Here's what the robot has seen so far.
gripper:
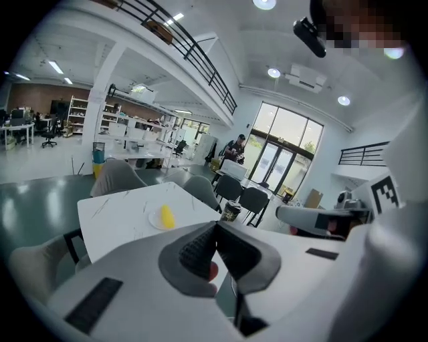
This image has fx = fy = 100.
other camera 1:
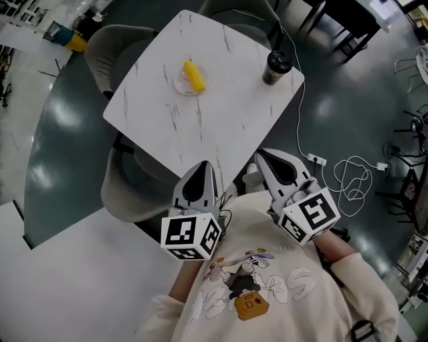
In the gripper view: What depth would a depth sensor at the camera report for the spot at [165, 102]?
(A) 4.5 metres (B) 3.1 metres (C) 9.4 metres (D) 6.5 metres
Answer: A
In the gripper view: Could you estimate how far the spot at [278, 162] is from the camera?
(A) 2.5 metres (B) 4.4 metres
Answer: B
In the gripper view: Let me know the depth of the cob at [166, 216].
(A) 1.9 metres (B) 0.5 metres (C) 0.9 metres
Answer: B
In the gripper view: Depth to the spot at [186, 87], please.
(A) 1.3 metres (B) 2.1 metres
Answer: B
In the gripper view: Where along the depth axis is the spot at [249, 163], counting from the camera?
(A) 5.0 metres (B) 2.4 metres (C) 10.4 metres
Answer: A
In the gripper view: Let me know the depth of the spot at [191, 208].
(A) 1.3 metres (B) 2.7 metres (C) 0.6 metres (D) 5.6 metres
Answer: C
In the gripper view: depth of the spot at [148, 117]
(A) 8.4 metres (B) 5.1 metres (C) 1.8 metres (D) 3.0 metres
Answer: B
